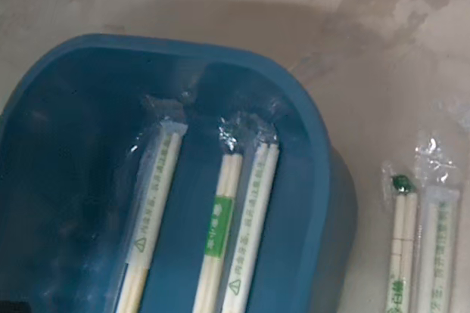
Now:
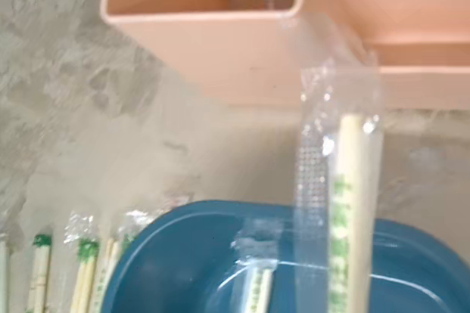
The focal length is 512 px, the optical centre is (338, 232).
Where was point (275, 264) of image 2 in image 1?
[184, 128]
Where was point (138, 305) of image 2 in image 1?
[44, 156]
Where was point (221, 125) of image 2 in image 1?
[156, 6]
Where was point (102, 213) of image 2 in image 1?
hidden
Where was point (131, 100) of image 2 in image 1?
out of view
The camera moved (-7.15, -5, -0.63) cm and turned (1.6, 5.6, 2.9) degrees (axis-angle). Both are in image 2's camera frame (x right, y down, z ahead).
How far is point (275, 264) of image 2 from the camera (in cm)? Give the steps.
In image 1: (184, 128)
Lens distortion: small, but non-square pixels can throw off triangulation
Estimated depth ≈ 26.2 cm
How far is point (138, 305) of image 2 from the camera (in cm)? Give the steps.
In image 1: (44, 156)
Lens distortion: small, but non-square pixels can throw off triangulation
Estimated depth ≈ 23.2 cm
